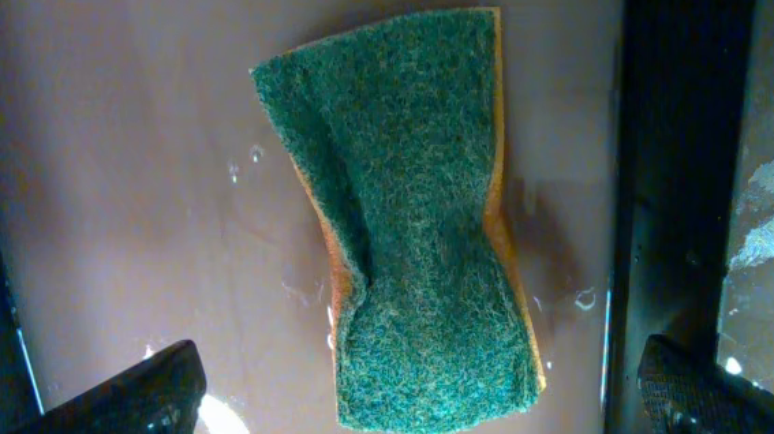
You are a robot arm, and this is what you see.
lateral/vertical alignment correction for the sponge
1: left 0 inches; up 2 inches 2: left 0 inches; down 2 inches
1

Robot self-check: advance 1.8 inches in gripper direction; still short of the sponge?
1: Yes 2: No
2

